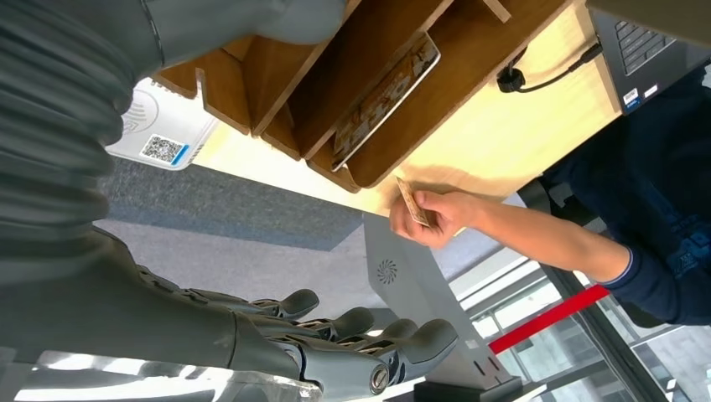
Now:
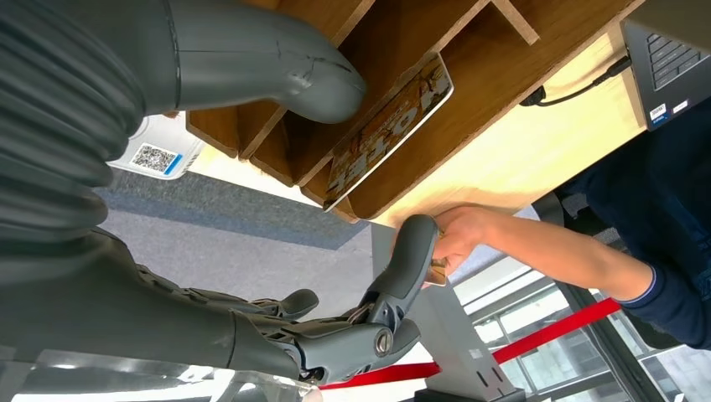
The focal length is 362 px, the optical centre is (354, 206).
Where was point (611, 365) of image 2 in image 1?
[604, 352]
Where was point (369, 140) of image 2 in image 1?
[369, 109]
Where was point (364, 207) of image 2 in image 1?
[364, 176]
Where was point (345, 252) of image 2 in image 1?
[338, 253]
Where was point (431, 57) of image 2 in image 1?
[419, 35]
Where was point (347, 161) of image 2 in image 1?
[350, 129]
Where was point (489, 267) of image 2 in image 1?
[481, 263]
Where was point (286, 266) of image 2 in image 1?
[280, 270]
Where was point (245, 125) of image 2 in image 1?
[255, 105]
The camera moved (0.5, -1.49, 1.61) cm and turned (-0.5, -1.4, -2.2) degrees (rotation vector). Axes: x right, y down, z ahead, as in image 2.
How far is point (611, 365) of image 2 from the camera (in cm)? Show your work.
Same point in image 1: (604, 352)
Lens distortion: small
Without the rotation = (604, 352) rotated by (0.5, 1.4, 2.2) degrees = (610, 361)
Shift in y = 361 − 365 = -4 px, too small to triangulate
Estimated depth ≈ 248.3 cm
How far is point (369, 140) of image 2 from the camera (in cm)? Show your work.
Same point in image 1: (369, 109)
Lens distortion: small
Without the rotation = (369, 109) rotated by (0.5, 1.4, 2.2) degrees = (382, 106)
Shift in y = 106 − 140 = -34 px
Pixels from centre = 106 − 206 = -100 px
Depth = (focal length × move down − pixels from centre × move ahead) / shift = (362 × (-1.49) − (-100) × 1.61) / (-34) = (-539.38 − (-161)) / (-34) = -378.38 / (-34) = 11.1 cm
